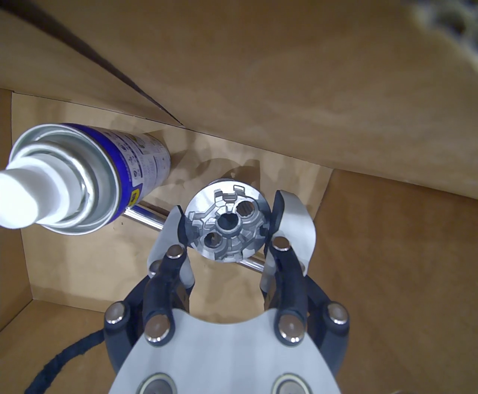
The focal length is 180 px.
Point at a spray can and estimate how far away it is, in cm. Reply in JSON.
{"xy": [68, 178], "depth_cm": 5.6}
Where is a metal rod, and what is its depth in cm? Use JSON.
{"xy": [140, 213], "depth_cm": 15.7}
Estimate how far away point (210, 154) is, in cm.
15.8
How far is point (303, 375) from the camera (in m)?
0.05
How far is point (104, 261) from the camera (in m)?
0.18
